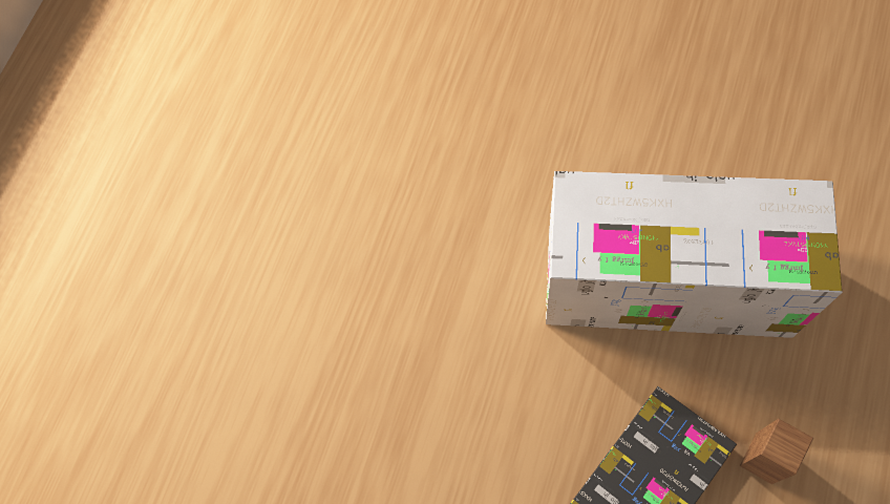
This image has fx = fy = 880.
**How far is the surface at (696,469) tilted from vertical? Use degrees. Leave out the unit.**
90

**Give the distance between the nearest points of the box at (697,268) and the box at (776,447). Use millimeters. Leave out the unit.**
78

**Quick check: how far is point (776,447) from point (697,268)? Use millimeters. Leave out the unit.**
138

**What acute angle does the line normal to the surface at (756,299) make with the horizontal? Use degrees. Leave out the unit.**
0

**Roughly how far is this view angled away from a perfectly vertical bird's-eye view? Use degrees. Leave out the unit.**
21

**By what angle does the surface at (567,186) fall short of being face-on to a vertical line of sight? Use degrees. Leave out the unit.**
0

